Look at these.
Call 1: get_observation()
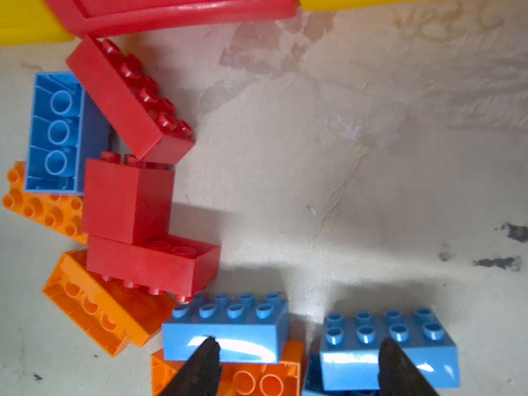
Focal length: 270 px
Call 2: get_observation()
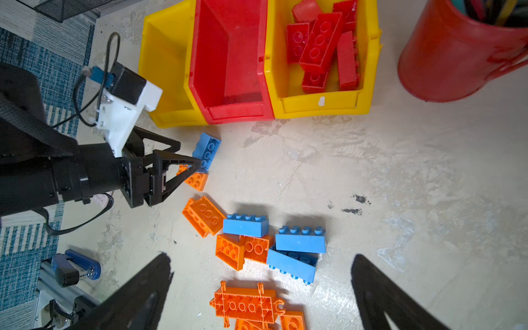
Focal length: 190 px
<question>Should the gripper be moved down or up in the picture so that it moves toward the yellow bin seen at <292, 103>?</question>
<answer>Up</answer>
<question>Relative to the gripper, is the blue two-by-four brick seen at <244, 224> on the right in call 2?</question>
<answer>Nope</answer>
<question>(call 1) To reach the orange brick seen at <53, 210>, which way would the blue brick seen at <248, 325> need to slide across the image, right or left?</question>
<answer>Left</answer>
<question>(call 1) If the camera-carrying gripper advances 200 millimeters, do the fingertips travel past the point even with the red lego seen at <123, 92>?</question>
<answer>Yep</answer>
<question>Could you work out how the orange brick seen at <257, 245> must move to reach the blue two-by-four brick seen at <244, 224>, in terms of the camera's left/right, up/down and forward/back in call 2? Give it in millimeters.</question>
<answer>Left: 18 millimeters; up: 28 millimeters; back: 1 millimeter</answer>
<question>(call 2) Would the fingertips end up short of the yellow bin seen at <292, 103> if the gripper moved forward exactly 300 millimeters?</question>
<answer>Nope</answer>
